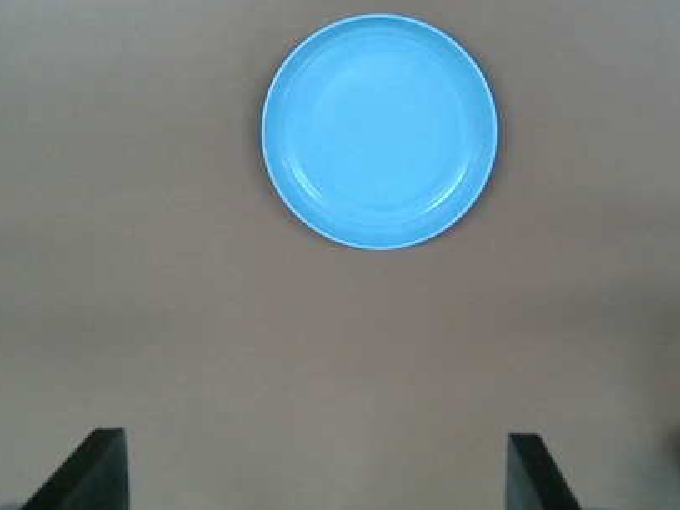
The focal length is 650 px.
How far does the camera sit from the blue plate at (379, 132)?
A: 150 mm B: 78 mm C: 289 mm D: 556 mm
D
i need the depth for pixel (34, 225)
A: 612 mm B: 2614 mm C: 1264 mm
A
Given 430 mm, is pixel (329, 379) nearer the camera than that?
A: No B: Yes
A
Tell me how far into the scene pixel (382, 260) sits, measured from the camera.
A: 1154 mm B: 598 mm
B
